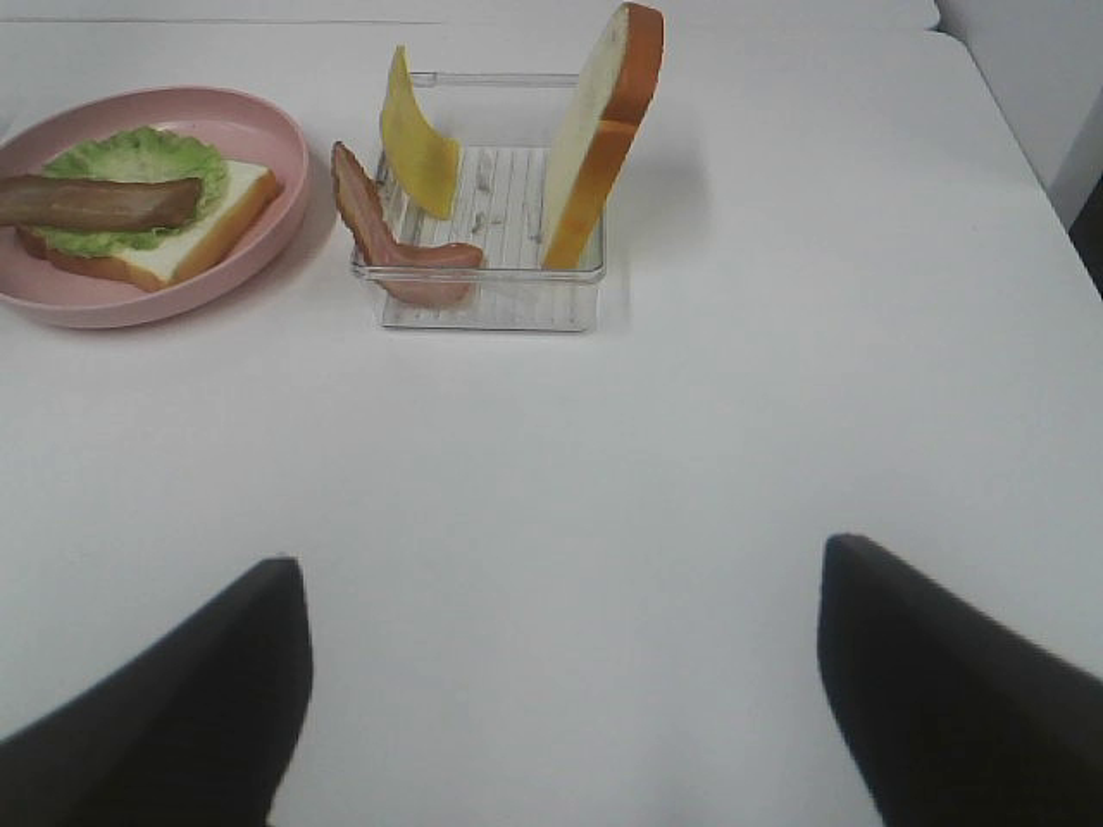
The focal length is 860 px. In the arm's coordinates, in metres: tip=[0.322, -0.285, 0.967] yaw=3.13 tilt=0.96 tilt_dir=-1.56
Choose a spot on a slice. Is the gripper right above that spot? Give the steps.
Slice: at (617, 78)
Going straight down, the gripper lands: below the image
Error right in the image ≈ 0.033 m
Error up in the image ≈ 0.316 m
Image right, in the arm's axes = (cos(yaw), sin(yaw)) = (cos(3.13), sin(3.13)) = (-1.000, 0.012)
Image up, in the arm's axes = (-sin(yaw), cos(yaw)) = (-0.012, -1.000)
Move = error right × image right + error up × image up = 0.033 × (-1.000, 0.012) + 0.316 × (-0.012, -1.000) = (-0.037, -0.316) m
Goal = tip + move = (0.322, -0.285) + (-0.037, -0.316) = (0.285, -0.601) m
Distance to move = √((-0.037)² + (-0.316)²) = 0.318 m
Lined up (within 0.02 m)? 0.318 ≥ 0.02, so no
